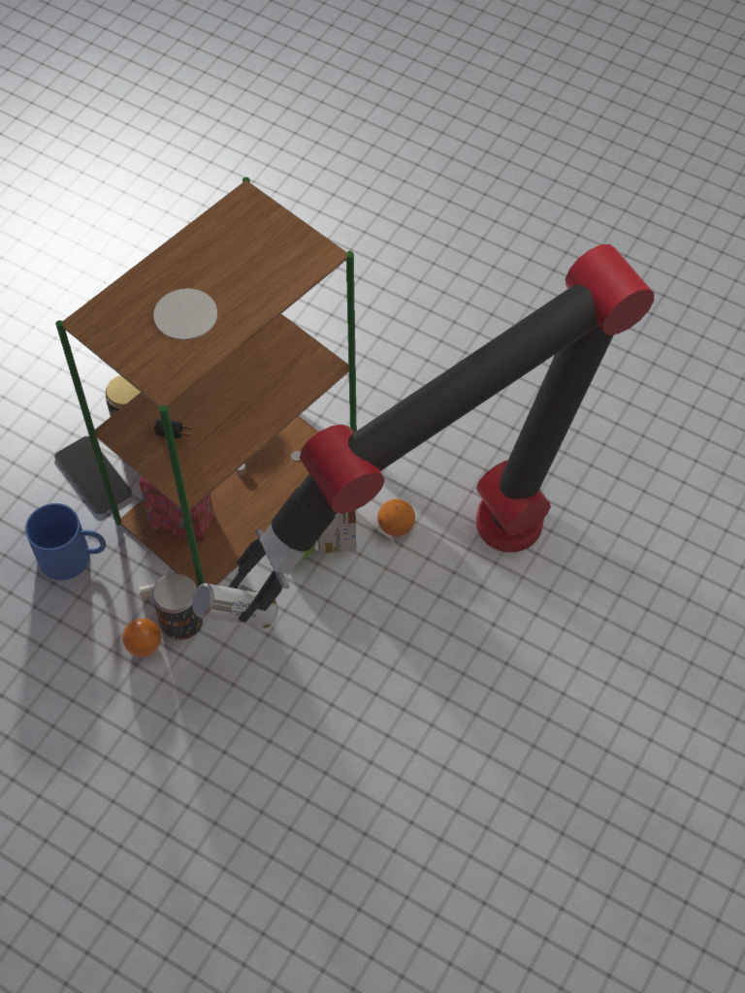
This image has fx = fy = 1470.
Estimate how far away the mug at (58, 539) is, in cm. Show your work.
Physical span ≈ 13.3 cm
Endpoints: (32, 513), (86, 568)
Span in pixels = √((86 - 32)² + (568 - 513)²) = 77 px
Distance from the camera = focal length × physical span / span in pixels = 1470 × 13.3 / 77 = 253.9 cm
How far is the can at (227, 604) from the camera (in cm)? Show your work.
Physical span ≈ 13.8 cm
Endpoints: (193, 598), (276, 613)
Span in pixels = √((276 - 193)² + (613 - 598)²) = 84 px
Distance from the camera = focal length × physical span / span in pixels = 1470 × 13.8 / 84 = 241.5 cm
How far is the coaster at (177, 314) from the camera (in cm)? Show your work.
Physical span ≈ 9.1 cm
Endpoints: (153, 314), (216, 314)
Span in pixels = 216 - 153 = 63 px
Distance from the camera = focal length × physical span / span in pixels = 1470 × 9.1 / 63 = 212.3 cm
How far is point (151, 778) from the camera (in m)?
2.351
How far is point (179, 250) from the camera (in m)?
2.176
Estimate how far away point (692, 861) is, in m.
2.281
